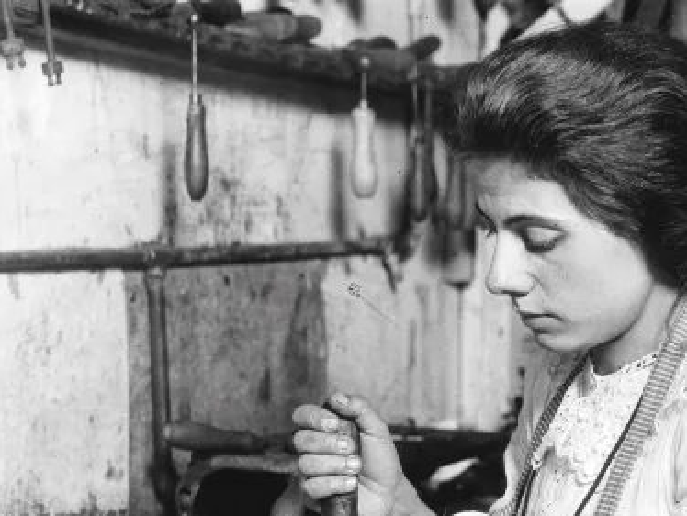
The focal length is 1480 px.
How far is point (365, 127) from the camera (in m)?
4.090
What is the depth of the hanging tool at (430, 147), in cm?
456.2
